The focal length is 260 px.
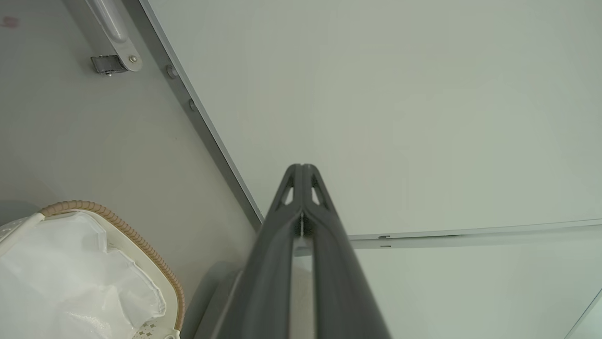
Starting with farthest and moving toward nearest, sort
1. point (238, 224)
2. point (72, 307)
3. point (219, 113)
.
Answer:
1. point (238, 224)
2. point (219, 113)
3. point (72, 307)

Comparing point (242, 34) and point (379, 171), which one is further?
point (379, 171)

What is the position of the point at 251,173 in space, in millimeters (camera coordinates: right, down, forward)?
(-148, 11, 765)

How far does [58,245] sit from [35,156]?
0.164 metres

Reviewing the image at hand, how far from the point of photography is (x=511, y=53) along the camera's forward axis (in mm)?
453

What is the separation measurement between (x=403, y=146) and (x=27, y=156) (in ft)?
2.370

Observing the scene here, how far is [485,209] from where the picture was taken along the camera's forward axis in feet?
2.259

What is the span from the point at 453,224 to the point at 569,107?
0.400 meters

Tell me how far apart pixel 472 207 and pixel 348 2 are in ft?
1.999

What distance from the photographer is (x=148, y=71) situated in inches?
23.46

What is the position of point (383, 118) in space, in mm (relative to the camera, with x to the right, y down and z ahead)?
(191, -120, 588)

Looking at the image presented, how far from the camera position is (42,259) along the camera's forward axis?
313 millimetres

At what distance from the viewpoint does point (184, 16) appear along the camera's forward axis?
521mm

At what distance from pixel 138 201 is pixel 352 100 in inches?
20.44

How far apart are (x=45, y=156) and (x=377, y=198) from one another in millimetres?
738

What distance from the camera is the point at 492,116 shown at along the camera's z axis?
53.2 cm

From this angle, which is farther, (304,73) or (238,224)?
(238,224)

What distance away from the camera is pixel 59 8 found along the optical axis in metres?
0.414

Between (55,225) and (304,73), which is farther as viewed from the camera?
(304,73)

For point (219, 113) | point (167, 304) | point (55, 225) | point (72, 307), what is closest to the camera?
point (55, 225)

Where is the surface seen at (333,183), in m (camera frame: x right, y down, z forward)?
(0.095, 0.038, 0.736)

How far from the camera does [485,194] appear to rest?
0.658 meters

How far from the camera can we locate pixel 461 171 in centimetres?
63.3
